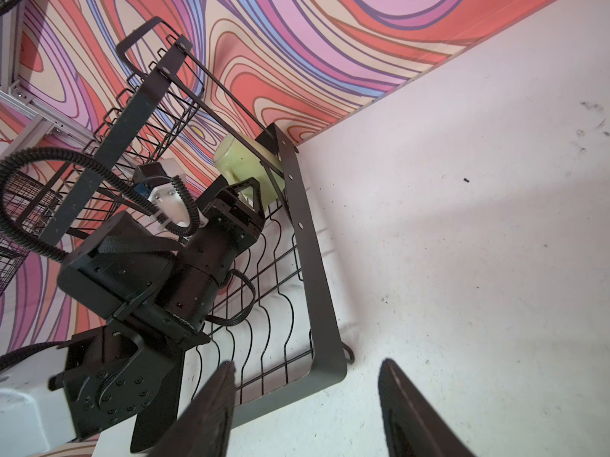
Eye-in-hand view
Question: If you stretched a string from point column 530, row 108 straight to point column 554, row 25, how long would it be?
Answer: about 0.103 meters

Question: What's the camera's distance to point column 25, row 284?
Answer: about 0.535 meters

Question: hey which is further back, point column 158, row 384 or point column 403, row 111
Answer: point column 403, row 111

